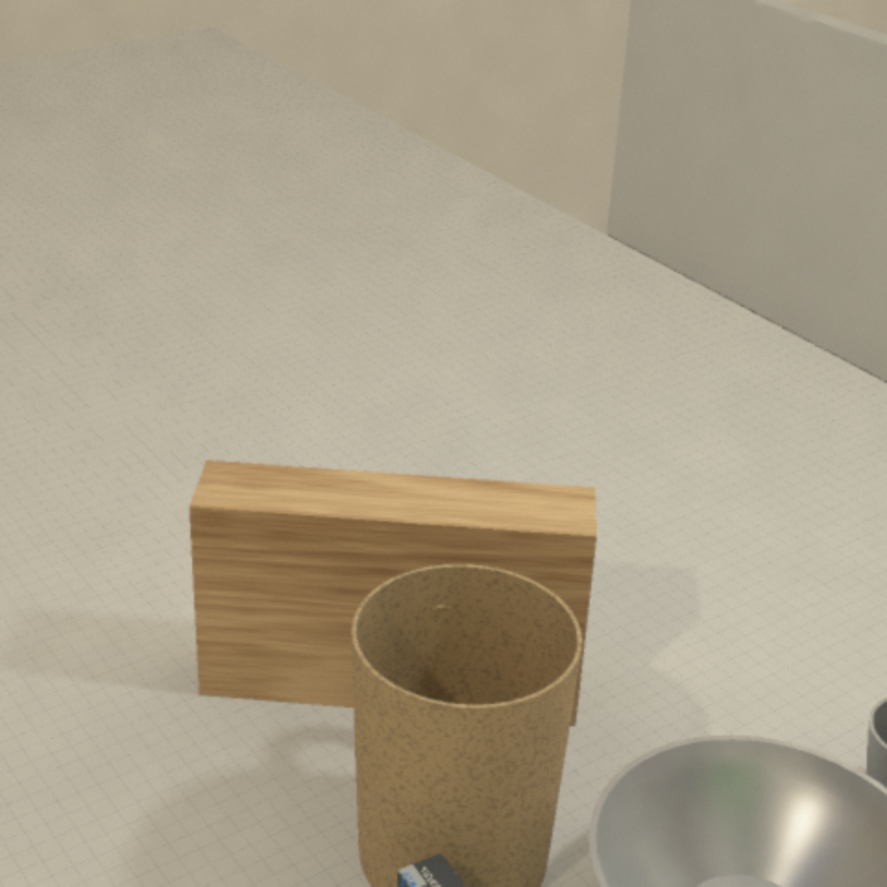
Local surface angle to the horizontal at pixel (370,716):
88°
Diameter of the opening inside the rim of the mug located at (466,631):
83 millimetres
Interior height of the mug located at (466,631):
110 millimetres
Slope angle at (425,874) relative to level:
0°
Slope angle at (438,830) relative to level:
88°
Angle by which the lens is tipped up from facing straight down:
59°
